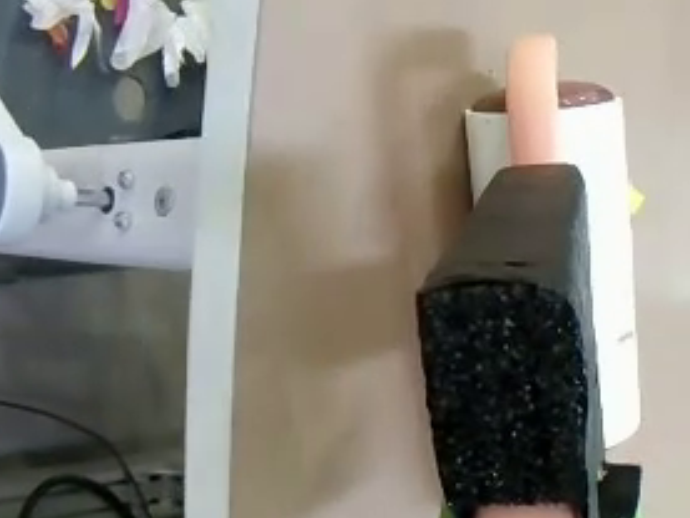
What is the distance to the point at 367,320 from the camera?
0.23m

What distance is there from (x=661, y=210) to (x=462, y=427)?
32.1cm

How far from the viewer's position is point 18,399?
1.09 meters

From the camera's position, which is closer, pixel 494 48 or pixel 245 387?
pixel 245 387

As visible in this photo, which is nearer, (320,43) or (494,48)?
(320,43)

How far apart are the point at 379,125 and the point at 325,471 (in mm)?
90

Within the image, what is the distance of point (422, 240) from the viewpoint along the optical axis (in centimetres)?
25.0

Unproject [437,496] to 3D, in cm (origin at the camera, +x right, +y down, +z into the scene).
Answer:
(2.6, 7.1, 26.1)

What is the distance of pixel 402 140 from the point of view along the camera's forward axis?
0.24 metres

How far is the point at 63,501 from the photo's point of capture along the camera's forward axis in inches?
40.35

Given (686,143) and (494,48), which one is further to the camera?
(686,143)

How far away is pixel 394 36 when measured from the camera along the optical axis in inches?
9.32

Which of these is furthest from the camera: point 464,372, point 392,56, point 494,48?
point 494,48

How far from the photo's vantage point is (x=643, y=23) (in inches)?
14.47

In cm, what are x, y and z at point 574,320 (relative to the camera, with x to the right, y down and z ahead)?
(2.4, 0.7, 9.3)

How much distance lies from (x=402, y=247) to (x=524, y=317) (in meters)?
0.15

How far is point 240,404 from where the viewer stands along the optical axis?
20.1 centimetres

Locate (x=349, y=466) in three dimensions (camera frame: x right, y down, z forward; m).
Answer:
(0.001, 0.054, 0.231)

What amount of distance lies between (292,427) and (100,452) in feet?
3.42

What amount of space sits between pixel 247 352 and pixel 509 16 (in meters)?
0.15

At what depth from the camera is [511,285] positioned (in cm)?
9.5

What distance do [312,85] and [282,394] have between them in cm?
7.3

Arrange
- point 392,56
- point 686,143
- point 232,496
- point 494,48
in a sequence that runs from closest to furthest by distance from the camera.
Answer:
point 232,496 → point 392,56 → point 494,48 → point 686,143
